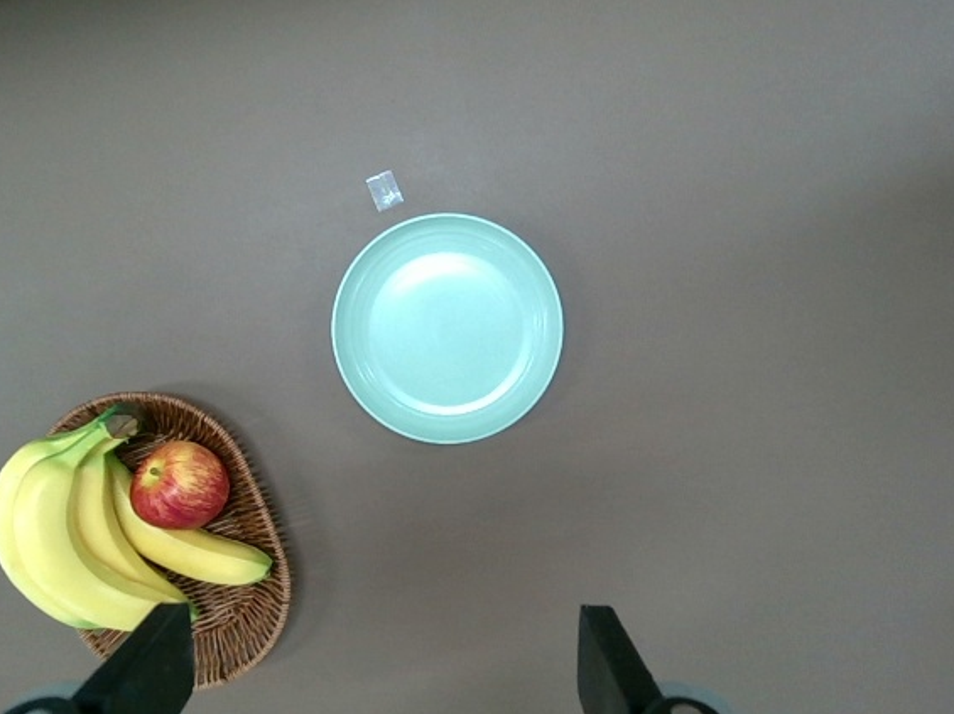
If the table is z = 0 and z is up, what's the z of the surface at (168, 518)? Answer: 7.1 cm.
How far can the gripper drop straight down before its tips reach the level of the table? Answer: 42.8 cm.
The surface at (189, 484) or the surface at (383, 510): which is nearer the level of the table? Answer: The surface at (383, 510).
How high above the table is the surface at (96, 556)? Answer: 8.3 cm.
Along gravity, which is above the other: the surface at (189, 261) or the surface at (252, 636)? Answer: The surface at (252, 636).
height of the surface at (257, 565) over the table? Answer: 4.1 cm.
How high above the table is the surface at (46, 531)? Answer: 11.2 cm.
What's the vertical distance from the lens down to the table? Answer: 58.5 cm.
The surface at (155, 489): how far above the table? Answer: 7.1 cm.
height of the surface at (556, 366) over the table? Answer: 2.4 cm.
